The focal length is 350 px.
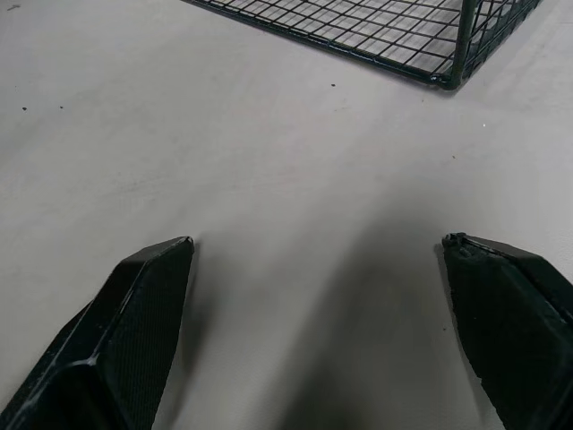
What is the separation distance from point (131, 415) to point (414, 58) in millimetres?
153

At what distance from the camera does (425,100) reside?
13.1 cm

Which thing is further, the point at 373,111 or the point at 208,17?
the point at 208,17

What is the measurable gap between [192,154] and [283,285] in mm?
63

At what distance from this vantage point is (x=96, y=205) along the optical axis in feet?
0.402

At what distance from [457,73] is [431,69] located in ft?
0.044

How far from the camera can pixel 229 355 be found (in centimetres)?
8.9

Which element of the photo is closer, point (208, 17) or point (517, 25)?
point (517, 25)

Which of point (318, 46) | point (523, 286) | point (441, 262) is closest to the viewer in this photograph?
point (523, 286)

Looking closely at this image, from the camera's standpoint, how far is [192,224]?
113 mm

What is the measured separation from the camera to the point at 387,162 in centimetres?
11.8

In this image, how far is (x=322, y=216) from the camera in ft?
0.360

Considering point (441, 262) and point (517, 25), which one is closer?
point (441, 262)

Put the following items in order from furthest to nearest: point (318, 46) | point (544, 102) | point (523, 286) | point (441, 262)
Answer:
point (318, 46) → point (544, 102) → point (441, 262) → point (523, 286)

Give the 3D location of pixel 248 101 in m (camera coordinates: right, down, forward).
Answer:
(-0.014, -0.046, 0.144)

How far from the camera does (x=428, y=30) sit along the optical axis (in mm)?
155

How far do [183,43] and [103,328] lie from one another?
0.161 metres

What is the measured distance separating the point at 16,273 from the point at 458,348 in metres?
0.130

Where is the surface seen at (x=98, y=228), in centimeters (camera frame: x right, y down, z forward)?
(-6.1, 0.5, 11.7)

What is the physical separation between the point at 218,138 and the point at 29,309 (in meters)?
0.082

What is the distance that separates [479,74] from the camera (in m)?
0.136

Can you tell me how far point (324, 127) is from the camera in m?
0.130

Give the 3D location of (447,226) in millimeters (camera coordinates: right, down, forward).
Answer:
(48, 4, 103)
